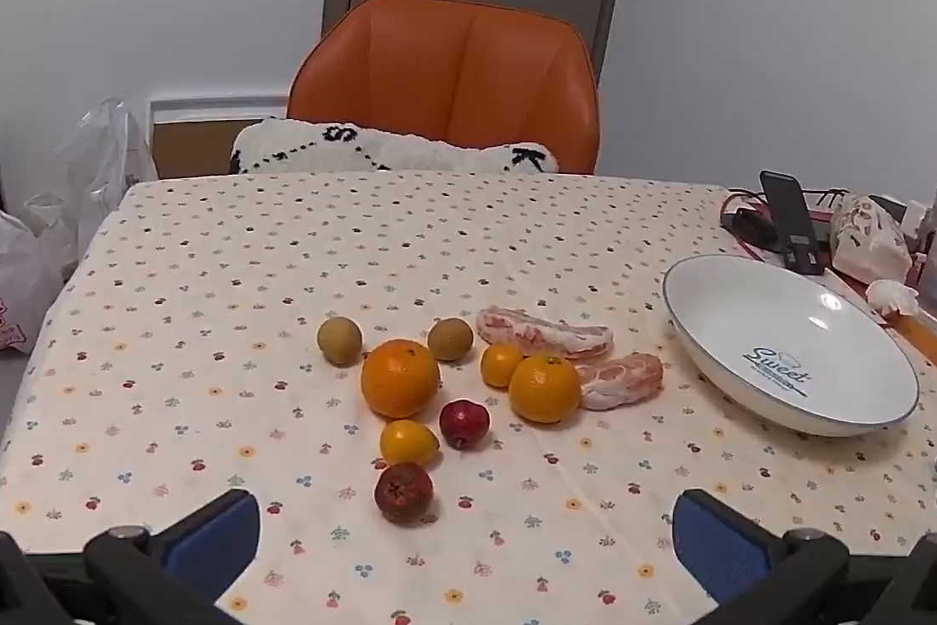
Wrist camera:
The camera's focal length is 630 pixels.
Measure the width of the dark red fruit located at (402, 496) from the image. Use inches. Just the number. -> 1.0
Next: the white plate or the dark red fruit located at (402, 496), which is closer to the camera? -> dark red fruit
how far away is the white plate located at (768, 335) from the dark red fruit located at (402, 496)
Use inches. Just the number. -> 13.2
